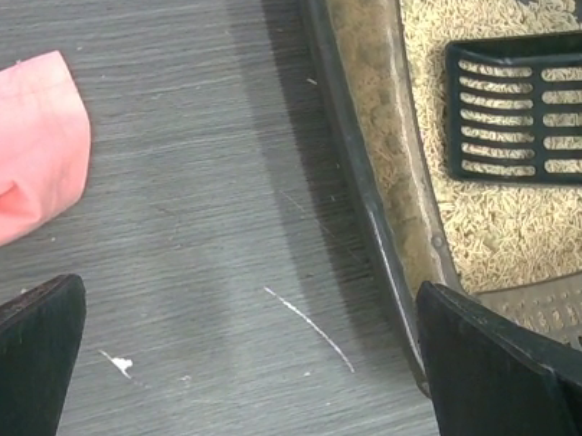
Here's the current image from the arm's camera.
**How far into the scene is the spot at pixel (496, 196), counting from the camera, in centimeters?**
37.6 cm

**Depth reading at the spot at pixel (147, 382), in centimeters?**
32.4 cm

**Which of these is closer to the viewer: the spot at pixel (444, 399) or the spot at pixel (139, 184)?**
the spot at pixel (444, 399)

**Estimate the real-world distance between the spot at pixel (147, 382) and the spot at pixel (26, 42). Answer in centimeters.**
21.4 cm

**Pick the farther one: the spot at pixel (306, 81) or the spot at pixel (530, 363).**
the spot at pixel (306, 81)

**Tell me the distance from the viewpoint to the spot at pixel (26, 42). Answer in centimeters.**
32.6 cm

